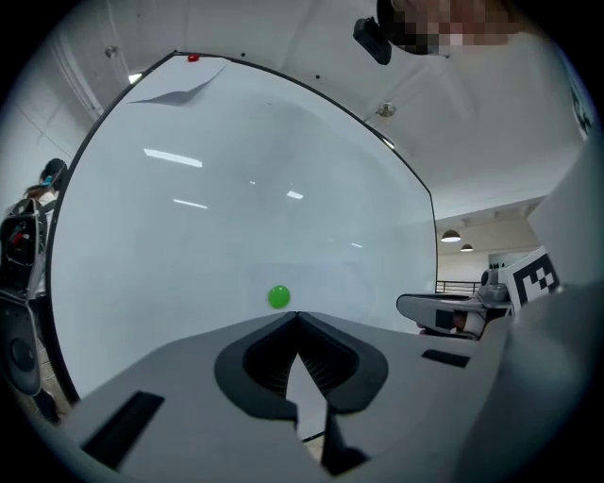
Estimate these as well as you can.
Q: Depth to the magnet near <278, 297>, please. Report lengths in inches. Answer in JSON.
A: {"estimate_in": 7.1}
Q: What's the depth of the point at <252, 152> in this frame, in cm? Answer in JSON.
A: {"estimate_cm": 18.3}
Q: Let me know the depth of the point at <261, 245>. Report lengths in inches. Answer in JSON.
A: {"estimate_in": 7.0}
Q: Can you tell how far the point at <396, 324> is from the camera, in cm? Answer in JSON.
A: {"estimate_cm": 31.2}
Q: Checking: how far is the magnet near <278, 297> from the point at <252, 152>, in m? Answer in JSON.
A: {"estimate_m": 0.210}
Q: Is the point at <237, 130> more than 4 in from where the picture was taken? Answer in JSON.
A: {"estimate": true}
